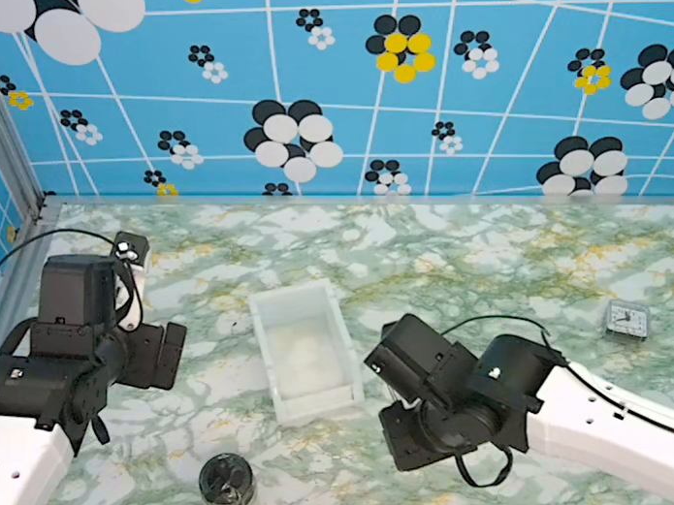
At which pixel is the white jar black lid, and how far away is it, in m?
(227, 484), 0.797 m
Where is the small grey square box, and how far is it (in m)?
(630, 320), 1.041 m
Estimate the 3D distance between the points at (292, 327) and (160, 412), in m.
0.228
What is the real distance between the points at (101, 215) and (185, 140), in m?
0.198
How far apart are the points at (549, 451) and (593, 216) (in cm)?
74.8
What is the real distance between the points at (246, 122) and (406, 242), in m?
0.324
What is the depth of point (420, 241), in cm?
117.2
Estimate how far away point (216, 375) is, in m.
1.017
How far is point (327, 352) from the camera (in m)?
1.034
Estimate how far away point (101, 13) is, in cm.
100.6
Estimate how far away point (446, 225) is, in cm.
119.7
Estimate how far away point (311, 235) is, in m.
1.179
